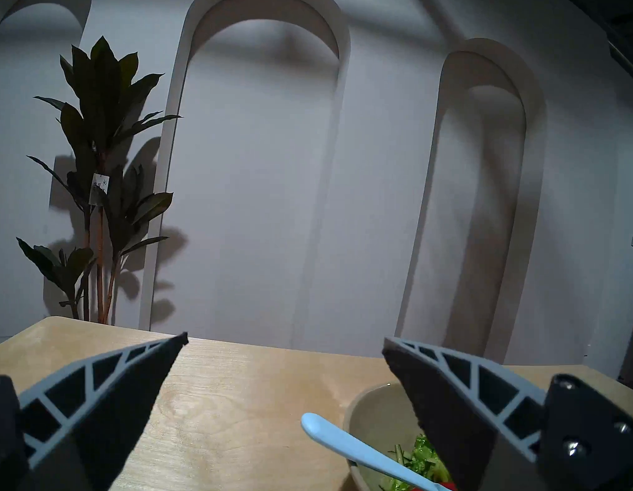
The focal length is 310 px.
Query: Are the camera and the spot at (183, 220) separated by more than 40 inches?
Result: yes
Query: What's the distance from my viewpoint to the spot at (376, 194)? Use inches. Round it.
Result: The depth is 60 inches.
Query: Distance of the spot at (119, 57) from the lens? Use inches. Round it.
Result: Looks like 47 inches.
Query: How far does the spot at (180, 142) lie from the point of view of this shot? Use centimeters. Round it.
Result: About 146 centimeters from the camera.
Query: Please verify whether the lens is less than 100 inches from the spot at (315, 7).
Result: yes
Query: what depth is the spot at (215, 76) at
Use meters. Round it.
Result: The spot at (215, 76) sits about 1.47 meters away.
